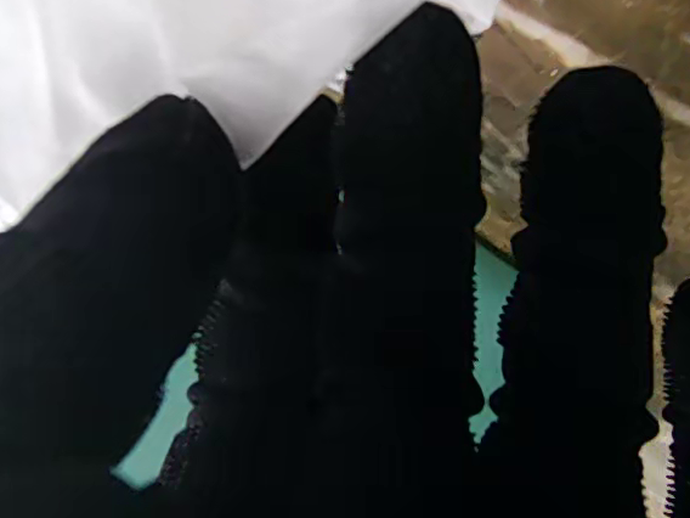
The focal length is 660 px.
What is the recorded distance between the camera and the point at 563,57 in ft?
0.402

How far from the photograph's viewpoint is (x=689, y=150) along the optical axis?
0.385 feet

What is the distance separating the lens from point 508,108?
151 mm

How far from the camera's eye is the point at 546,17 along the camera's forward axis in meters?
0.117

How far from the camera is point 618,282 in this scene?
98 millimetres

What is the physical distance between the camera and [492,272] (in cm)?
22.5

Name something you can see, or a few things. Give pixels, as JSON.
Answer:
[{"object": "thin white film", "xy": [151, 16]}]
